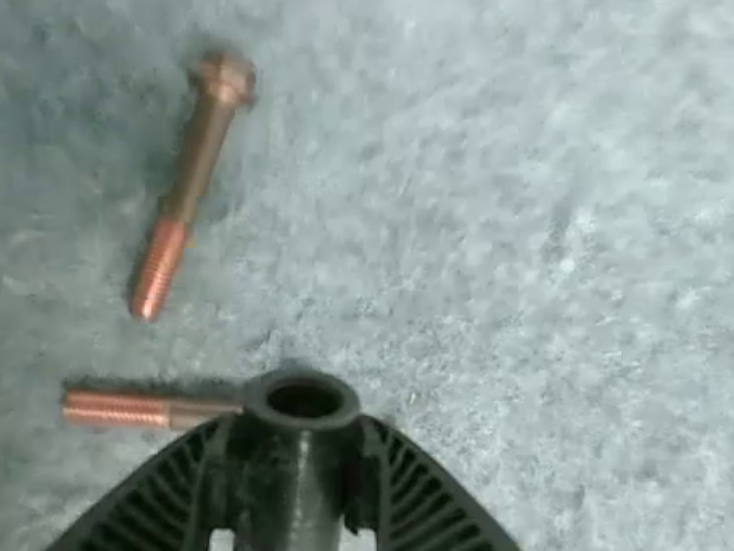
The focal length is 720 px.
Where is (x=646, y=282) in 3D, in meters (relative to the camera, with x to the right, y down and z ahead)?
(0.083, 0.002, 0.222)

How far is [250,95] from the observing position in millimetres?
201

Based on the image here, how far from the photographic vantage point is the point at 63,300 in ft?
0.657

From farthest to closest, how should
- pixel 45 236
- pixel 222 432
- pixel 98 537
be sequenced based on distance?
pixel 45 236 → pixel 222 432 → pixel 98 537

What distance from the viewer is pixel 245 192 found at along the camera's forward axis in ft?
0.685

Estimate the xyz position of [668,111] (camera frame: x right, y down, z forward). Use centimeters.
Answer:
(9.1, -4.9, 22.6)

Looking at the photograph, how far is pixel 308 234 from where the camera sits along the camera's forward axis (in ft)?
0.690

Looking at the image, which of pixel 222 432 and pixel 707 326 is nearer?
pixel 222 432

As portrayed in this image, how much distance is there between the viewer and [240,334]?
0.676 feet

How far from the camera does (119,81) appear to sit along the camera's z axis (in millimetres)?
205

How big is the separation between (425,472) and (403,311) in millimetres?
102

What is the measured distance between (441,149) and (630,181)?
0.189 feet

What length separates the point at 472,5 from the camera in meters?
0.220

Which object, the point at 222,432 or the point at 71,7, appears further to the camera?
the point at 71,7

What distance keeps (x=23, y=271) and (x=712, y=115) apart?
0.681 ft

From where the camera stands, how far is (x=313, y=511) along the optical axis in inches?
4.51

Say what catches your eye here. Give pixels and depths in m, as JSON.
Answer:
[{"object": "held sleeve", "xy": [288, 534], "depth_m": 0.115}]

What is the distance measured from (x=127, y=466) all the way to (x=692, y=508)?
16.6cm
